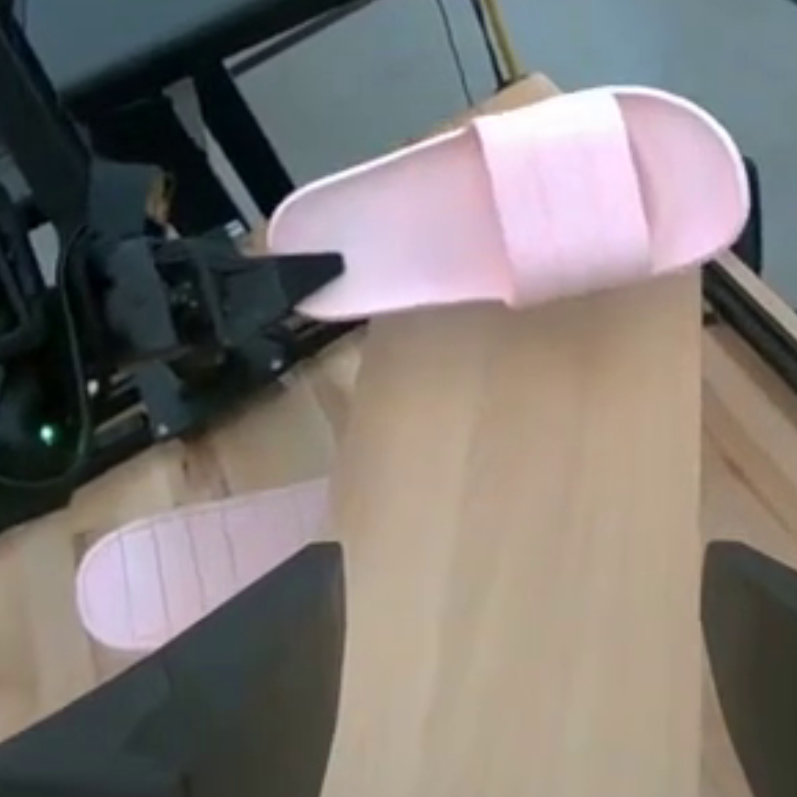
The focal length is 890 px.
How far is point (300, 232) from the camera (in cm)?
48.8
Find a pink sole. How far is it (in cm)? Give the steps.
Position in the image: (163, 573)
Edge pixels: (84, 621), (307, 481)
Size in pixels = sqrt((307 - 84)^2 + (621 - 481)^2) = 263 px
Physical size: about 17.4 cm
Distance from the camera = focal length * physical size / size in pixels = 890 * 17.4 / 263 = 58.9 cm
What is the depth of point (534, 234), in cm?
43.5
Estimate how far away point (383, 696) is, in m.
0.420
